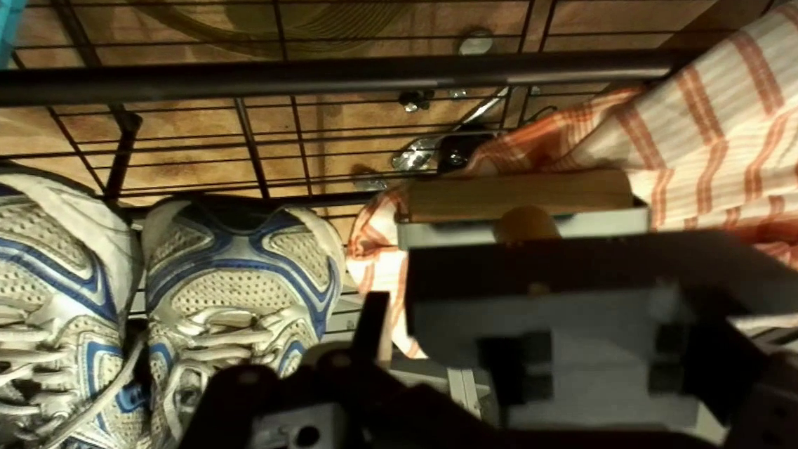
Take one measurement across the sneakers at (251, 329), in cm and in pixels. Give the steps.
Physical size ≈ 9.3 cm
Edges: (147, 333), (326, 327)
Size in pixels = √((326 - 147)² + (333 - 327)²) = 179 px
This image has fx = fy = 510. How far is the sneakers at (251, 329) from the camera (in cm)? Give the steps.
Distance = focal length · physical size / size in pixels = 510 · 9.3 / 179 = 26.5 cm
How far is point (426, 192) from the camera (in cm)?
25.6
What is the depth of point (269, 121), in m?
0.591
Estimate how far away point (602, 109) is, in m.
0.245
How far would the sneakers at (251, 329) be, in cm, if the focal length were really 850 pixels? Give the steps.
Distance = focal length · physical size / size in pixels = 850 · 9.3 / 179 = 44.2 cm
